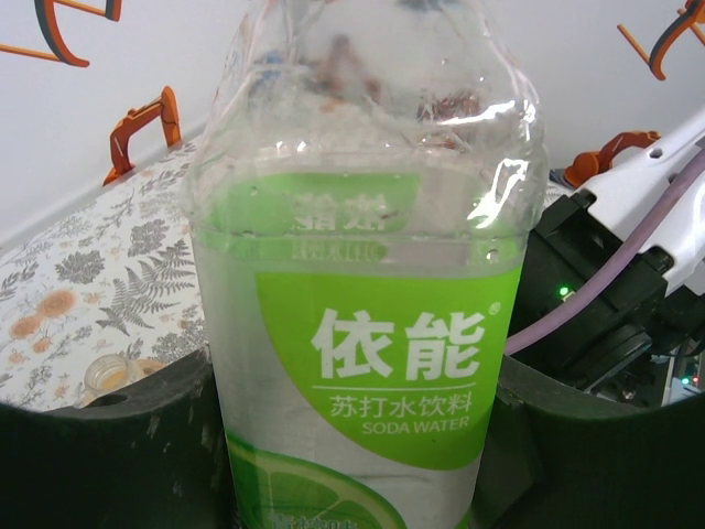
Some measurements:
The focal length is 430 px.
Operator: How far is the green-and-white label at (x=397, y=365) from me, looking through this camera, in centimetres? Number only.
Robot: 6.6
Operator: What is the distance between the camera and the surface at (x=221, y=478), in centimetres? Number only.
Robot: 8.5
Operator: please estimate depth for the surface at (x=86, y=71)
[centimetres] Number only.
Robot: 60.3
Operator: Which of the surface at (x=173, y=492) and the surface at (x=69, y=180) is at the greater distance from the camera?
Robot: surface at (x=69, y=180)
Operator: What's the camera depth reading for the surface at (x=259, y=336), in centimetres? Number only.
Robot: 6.6
